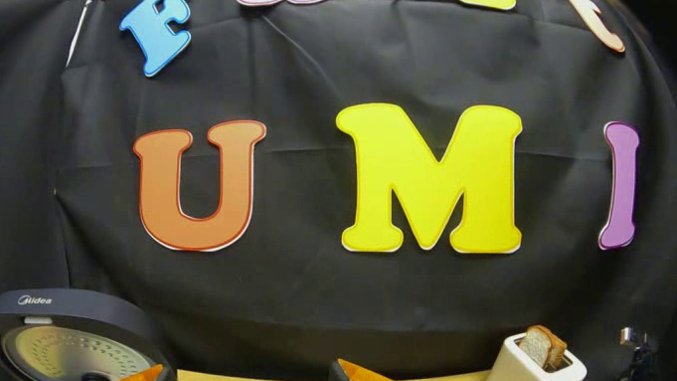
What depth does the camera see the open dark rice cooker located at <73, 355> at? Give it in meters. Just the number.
0.194
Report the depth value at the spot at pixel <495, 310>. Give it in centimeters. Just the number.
52.3
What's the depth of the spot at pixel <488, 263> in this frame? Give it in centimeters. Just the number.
51.2
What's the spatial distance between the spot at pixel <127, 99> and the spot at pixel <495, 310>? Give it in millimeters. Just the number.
1005
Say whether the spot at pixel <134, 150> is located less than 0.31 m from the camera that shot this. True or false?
false
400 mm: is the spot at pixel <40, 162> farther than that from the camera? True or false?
true
